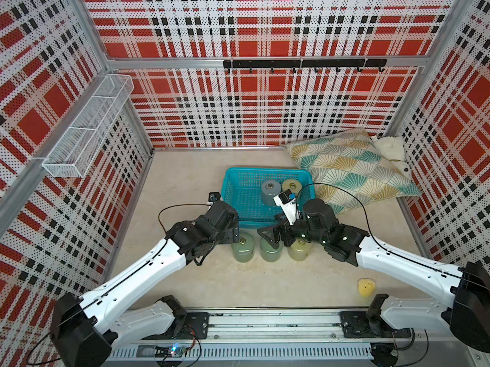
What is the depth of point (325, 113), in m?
1.145
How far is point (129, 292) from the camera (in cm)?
42.9
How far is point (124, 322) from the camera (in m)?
0.510
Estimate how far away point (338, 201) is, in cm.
89.0
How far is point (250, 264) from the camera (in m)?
0.879
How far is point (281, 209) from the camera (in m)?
0.685
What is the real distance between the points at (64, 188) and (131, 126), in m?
0.459
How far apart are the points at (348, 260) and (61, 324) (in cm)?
55.6
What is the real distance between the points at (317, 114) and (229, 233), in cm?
72.8
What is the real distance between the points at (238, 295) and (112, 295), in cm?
46.3
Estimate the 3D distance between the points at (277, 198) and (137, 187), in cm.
76.8
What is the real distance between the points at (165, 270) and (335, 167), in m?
0.699
